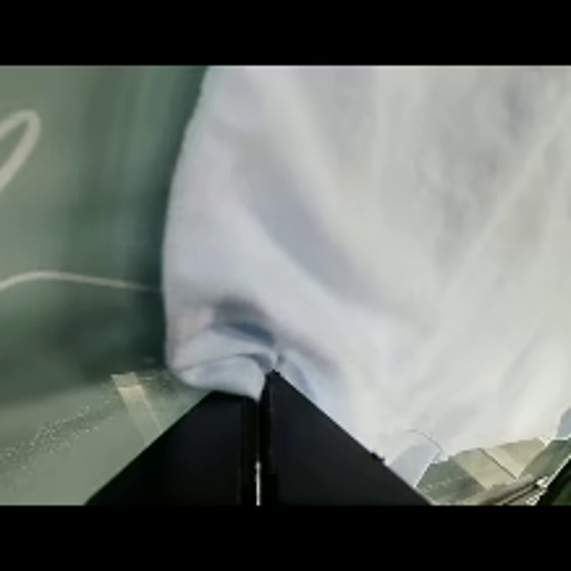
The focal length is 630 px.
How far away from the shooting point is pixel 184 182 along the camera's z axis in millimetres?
115

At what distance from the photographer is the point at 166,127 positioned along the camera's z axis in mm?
108

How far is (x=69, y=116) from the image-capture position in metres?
0.097

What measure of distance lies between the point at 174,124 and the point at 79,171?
18 mm

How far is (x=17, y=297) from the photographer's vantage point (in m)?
0.109

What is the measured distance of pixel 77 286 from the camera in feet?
0.377

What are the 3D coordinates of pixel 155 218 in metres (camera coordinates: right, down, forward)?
(-0.024, -0.012, 0.117)

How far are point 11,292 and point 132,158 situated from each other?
0.102 ft

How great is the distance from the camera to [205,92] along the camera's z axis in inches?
4.26

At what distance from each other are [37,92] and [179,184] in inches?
1.18

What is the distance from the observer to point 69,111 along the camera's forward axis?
96 mm

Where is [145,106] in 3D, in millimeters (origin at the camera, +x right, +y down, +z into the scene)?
(-23, -30, 104)

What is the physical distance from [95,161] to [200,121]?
0.065 ft

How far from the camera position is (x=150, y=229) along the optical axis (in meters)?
0.118

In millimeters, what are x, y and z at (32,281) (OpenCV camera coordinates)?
(-44, -1, 109)

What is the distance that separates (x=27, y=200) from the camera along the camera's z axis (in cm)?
10.0

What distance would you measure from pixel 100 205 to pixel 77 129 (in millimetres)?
15

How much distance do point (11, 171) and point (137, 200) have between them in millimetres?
23
